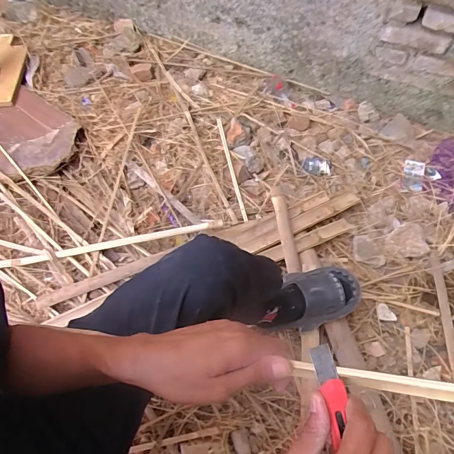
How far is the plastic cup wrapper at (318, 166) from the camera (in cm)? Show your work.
Edge pixels: (301, 166), (331, 166)
Actual span ≈ 10.0 cm
Span in the image = 331 - 301 = 30 px
Focal length ≈ 360 px
Distance = focal length × actual span / span in the image = 360 × 10.0 / 30 = 120.0 cm
